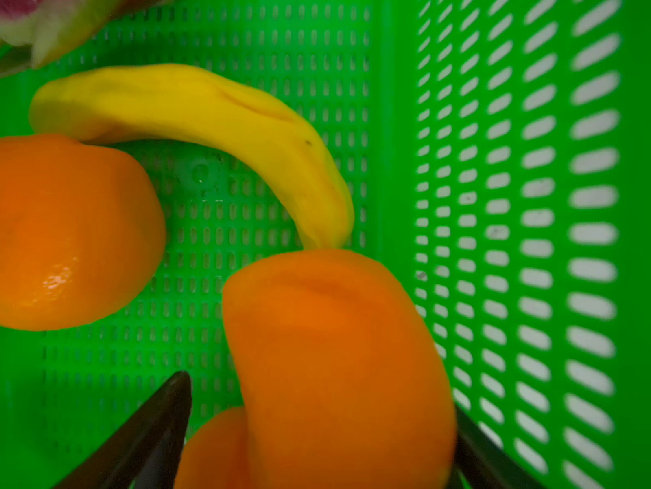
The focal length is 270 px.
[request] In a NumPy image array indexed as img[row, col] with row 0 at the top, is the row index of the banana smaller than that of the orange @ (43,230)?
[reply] yes
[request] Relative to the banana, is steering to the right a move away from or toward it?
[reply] away from
